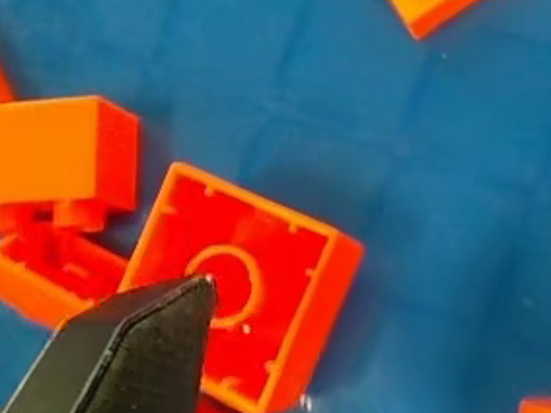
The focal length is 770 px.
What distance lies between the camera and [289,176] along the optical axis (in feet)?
0.500

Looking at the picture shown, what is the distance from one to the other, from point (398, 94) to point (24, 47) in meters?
0.086

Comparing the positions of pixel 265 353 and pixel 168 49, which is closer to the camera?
pixel 265 353

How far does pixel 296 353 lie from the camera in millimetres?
132

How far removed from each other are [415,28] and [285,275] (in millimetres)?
53

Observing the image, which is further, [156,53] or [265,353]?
[156,53]

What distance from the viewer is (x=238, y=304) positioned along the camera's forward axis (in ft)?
0.446

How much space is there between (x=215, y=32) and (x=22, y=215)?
0.054 meters

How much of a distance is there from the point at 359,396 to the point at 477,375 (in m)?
0.022

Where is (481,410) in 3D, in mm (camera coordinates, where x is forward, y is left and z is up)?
(133, -37, -36)

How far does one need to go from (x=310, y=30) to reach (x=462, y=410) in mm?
80

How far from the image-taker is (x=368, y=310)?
14.2 cm

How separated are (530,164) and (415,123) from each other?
23mm

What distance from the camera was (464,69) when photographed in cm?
14.4

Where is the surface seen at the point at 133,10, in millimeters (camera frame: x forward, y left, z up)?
(172, 30, 42)

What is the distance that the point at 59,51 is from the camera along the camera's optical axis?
0.578 ft

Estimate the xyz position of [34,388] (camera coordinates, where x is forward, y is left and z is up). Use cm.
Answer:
(7.2, 2.2, -1.7)

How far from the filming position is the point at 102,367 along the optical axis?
73 millimetres

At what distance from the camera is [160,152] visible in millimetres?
163

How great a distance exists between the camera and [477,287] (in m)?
0.137
